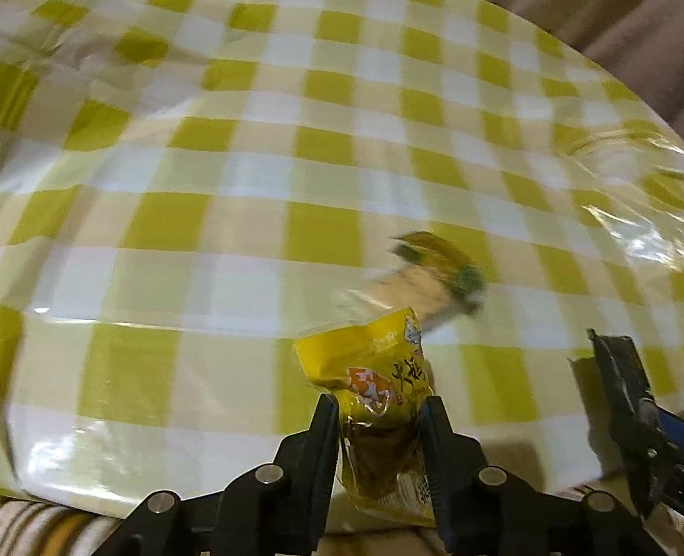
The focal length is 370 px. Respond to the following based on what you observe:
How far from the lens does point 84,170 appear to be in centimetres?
24.1

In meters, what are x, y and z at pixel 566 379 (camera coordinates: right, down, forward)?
(0.165, 0.073, 0.225)

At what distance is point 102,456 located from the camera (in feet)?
0.459

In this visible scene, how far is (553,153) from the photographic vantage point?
409mm

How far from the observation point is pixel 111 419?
0.499 ft

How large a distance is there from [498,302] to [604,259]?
0.653 ft

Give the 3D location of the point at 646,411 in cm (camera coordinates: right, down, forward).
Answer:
(18.3, 7.7, 15.3)

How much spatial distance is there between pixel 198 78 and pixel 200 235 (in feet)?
0.737

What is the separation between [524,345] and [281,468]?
0.217m

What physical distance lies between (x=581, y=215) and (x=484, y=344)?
0.891 ft

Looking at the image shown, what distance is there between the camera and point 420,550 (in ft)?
0.436

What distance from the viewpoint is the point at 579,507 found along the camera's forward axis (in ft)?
0.177

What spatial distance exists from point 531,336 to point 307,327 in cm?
16.4

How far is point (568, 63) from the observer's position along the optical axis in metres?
0.447

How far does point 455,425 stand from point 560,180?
365 mm

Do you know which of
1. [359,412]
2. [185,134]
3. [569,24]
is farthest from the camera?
[569,24]

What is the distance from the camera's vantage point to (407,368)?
0.354 feet

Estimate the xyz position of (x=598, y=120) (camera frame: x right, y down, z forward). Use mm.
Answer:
(350, -234, 387)

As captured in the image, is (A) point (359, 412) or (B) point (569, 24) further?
(B) point (569, 24)

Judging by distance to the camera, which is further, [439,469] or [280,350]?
[280,350]

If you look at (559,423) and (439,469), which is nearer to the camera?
(439,469)

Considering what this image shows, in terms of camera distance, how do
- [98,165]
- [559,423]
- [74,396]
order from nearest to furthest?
[74,396]
[559,423]
[98,165]

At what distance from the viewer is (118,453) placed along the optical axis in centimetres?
14.3
